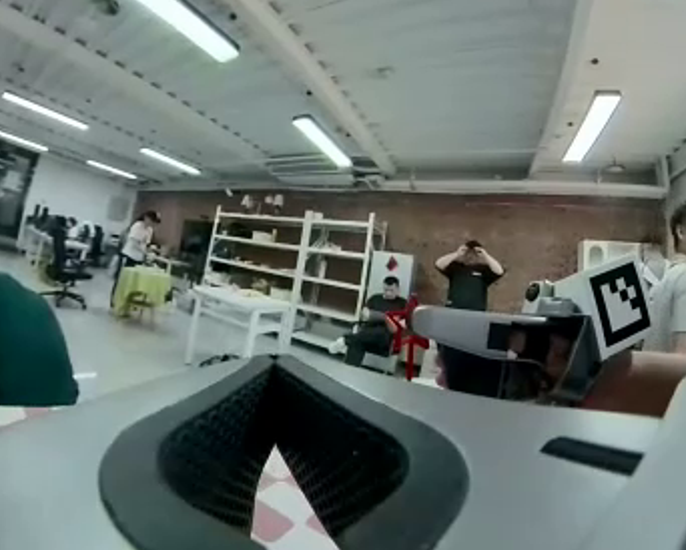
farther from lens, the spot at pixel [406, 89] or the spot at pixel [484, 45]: the spot at pixel [406, 89]
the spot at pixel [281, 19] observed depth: 1.67 meters
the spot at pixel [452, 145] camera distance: 3.60 meters
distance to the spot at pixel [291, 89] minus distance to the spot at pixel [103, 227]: -2.35 meters
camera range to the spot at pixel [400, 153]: 3.97 meters
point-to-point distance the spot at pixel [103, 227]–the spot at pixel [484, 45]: 6.92 meters
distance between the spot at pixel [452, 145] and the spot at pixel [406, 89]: 1.33 meters
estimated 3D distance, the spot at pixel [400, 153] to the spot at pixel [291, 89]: 1.85 meters
